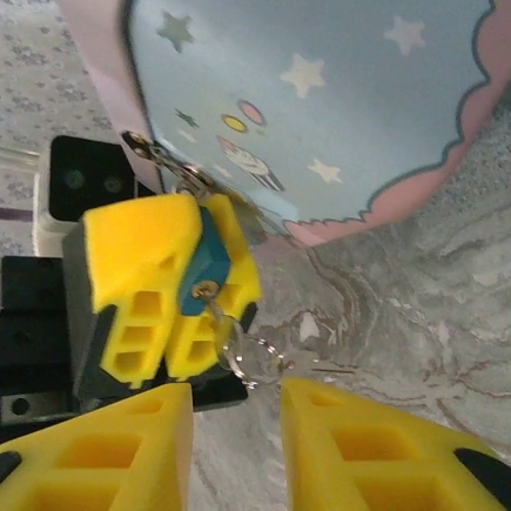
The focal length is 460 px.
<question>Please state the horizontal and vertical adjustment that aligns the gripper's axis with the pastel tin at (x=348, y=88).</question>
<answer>0.02 meters to the right / 0.06 meters up</answer>
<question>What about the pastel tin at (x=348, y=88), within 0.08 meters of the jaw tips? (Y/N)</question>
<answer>Y</answer>
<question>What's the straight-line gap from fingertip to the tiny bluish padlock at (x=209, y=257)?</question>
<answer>0.04 meters</answer>
